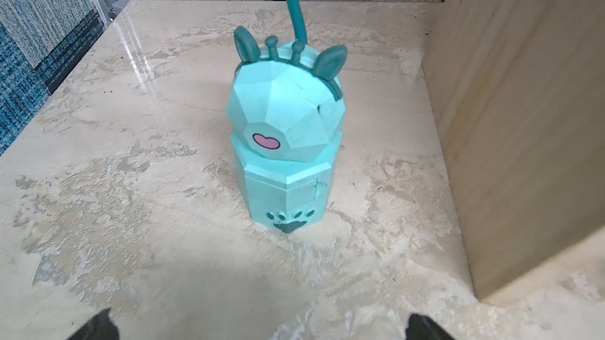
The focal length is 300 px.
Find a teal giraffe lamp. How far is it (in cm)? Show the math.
Position in the image: (284, 129)
Edge pixels: (240, 58), (342, 67)
Size in pixels = sqrt((342 - 240)^2 + (67 - 58)^2) = 102 px
Physical size ≈ 4.8 cm
Depth = focal length * physical size / size in pixels = 300 * 4.8 / 102 = 14.1 cm
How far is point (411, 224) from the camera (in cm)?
18.4
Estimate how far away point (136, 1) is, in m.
0.405
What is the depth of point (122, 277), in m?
0.176
